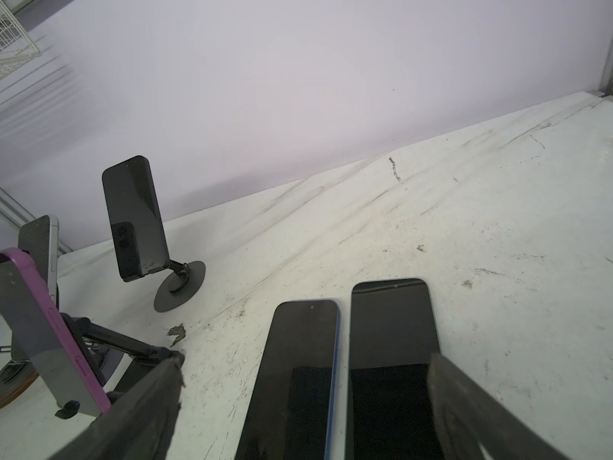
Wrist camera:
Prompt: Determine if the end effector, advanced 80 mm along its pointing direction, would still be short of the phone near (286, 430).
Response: No.

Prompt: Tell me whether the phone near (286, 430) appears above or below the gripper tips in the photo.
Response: Below.

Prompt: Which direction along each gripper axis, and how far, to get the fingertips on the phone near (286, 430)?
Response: Left: 10 mm, down: 132 mm, forward: 47 mm.

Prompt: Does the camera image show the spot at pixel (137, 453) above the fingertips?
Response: No.

